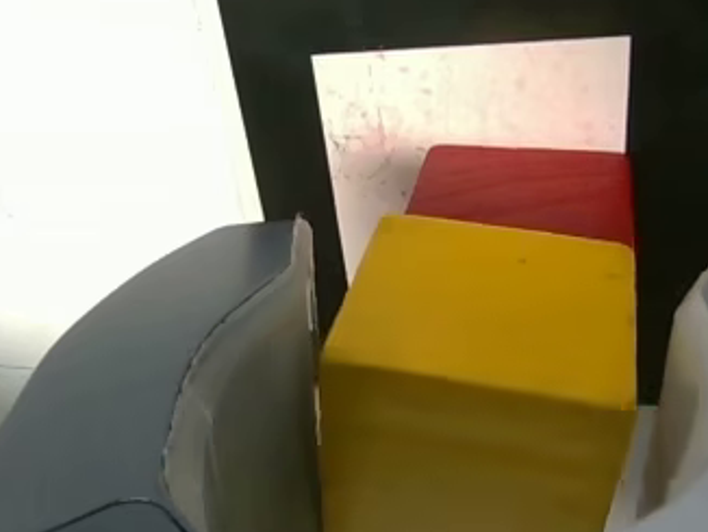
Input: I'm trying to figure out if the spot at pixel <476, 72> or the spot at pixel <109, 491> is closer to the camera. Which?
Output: The spot at pixel <109, 491>
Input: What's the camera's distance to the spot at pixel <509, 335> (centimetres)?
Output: 11.6 centimetres
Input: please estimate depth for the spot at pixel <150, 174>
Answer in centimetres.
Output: 20.2 centimetres
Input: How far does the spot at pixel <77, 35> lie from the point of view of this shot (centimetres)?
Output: 18.6 centimetres
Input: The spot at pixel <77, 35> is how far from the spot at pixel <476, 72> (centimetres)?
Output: 8.8 centimetres
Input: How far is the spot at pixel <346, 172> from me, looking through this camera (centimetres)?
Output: 18.8 centimetres
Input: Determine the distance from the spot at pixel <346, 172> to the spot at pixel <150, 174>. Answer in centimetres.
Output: 4.9 centimetres
